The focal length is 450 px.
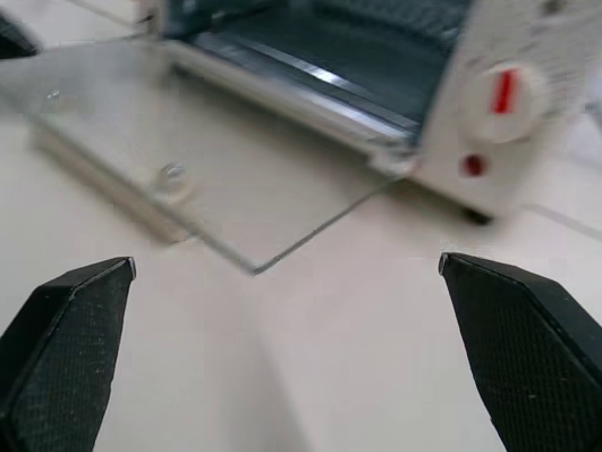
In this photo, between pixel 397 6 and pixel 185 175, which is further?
pixel 397 6

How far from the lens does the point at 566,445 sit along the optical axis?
64mm

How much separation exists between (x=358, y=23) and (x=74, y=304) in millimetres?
457

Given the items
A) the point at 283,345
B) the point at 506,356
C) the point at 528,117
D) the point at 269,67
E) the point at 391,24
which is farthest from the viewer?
the point at 391,24

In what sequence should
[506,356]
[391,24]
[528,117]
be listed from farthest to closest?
[391,24]
[528,117]
[506,356]

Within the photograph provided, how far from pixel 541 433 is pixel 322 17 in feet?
1.576

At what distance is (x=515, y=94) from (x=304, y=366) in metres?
0.163

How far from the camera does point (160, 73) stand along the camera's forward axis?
383mm

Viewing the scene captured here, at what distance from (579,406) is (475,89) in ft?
0.674

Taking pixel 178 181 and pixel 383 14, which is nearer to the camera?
pixel 178 181

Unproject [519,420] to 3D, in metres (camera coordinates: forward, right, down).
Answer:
(0.074, 0.036, 0.032)

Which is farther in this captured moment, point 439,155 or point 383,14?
point 383,14

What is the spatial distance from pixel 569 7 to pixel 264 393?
206mm

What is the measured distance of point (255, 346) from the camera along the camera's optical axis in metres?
0.170

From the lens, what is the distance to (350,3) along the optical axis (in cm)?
45.9

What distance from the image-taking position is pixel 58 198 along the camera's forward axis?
0.735ft

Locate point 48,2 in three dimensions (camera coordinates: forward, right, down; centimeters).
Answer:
(51.2, -29.9, -26.4)

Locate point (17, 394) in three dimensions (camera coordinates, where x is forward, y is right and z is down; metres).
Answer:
(0.054, -0.036, 0.022)

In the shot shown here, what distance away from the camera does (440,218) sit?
0.259 m

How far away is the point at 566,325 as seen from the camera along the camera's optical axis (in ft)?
0.223

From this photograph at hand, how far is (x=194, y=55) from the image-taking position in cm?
34.2

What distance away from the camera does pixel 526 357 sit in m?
0.073
